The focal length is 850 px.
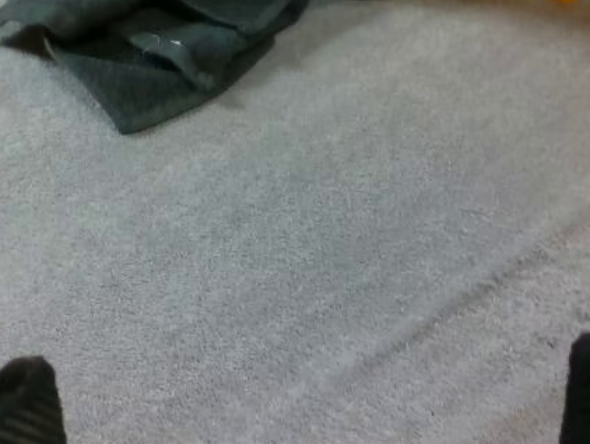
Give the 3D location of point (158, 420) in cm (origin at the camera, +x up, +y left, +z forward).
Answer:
(-9.4, 6.5, 40.8)

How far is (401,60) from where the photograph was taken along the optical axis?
62.0 cm

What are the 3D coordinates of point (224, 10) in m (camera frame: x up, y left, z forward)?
(0.151, 0.050, 0.604)

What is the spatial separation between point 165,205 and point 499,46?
29.8 centimetres

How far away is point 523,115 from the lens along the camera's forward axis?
0.592m

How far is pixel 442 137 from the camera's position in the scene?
0.566 meters

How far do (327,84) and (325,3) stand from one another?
10.1 cm

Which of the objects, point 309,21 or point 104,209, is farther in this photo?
point 309,21

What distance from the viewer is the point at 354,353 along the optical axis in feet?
1.459

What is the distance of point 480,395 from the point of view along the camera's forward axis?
1.431ft

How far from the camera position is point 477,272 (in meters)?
0.491

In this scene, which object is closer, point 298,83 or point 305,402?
point 305,402

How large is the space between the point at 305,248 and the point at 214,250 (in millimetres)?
52

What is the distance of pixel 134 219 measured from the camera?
491 millimetres

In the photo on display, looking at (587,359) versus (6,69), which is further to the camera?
(6,69)

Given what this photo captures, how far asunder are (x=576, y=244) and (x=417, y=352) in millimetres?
134

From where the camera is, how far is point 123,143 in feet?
1.746

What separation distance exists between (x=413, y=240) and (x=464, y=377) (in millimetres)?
93

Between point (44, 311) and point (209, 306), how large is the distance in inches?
3.36

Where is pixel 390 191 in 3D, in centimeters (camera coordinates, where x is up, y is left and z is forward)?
(1.9, -5.9, 52.8)

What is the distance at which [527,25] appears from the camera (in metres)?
0.668

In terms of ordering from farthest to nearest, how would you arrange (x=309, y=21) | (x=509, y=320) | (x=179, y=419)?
1. (x=309, y=21)
2. (x=509, y=320)
3. (x=179, y=419)

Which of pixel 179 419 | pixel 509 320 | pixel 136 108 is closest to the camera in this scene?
pixel 179 419
